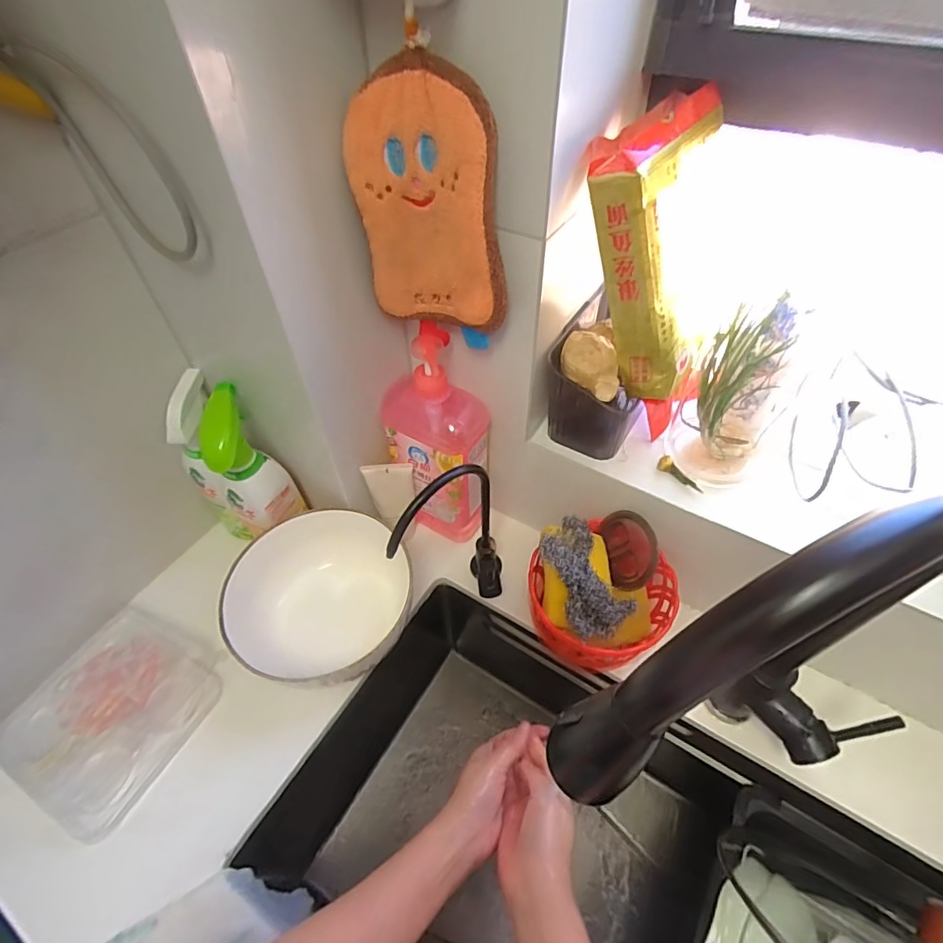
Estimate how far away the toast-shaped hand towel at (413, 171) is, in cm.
39.6
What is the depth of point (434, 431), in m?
0.550
